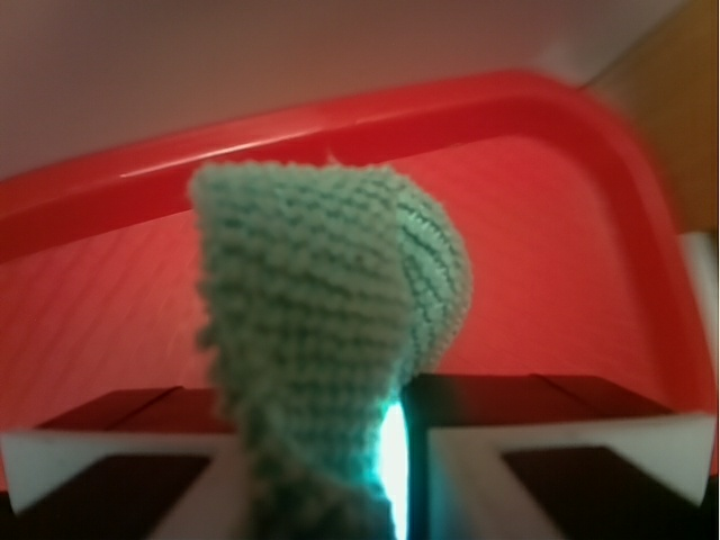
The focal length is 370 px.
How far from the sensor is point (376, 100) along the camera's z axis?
0.455 ft

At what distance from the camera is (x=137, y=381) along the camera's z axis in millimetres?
121

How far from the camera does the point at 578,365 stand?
148 millimetres

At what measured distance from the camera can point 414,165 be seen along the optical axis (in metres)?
0.148

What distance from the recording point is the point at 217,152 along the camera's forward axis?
126mm

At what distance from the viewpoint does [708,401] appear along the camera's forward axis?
0.477 feet

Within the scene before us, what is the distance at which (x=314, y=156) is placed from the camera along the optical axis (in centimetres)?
13.6

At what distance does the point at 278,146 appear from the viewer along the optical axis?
0.130 metres
